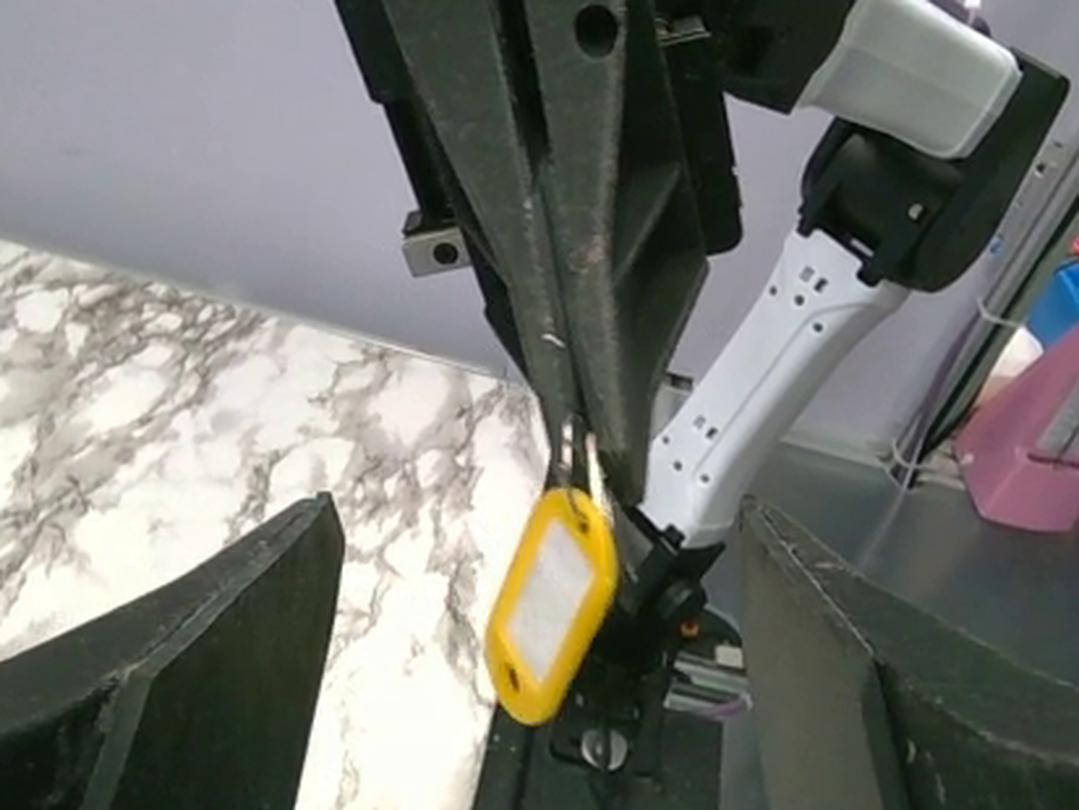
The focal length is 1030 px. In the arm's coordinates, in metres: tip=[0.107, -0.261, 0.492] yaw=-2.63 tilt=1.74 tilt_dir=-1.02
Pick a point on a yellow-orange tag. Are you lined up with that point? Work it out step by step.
Yellow-orange tag: pixel (563, 576)
Spot straight below the gripper: below the picture
Gap right in the picture ≈ 0.008 m
Gap up in the picture ≈ 0.008 m
Picture right, in the arm's axes = (cos(yaw), sin(yaw)) = (cos(-2.63), sin(-2.63)) = (-0.872, -0.490)
Picture up, in the arm's axes = (-sin(yaw), cos(yaw)) = (0.490, -0.872)
Move = gap right * picture right + gap up * picture up = 0.008 * (-0.872, -0.490) + 0.008 * (0.490, -0.872) = (-0.003, -0.011) m
Target = tip + move = (0.107, -0.261) + (-0.003, -0.011) = (0.104, -0.272) m
Length of the move = sqrt((-0.003)^2 + (-0.011)^2) = 0.011 m
Lined up (within 0.02 m)? 0.011 < 0.02, so yes
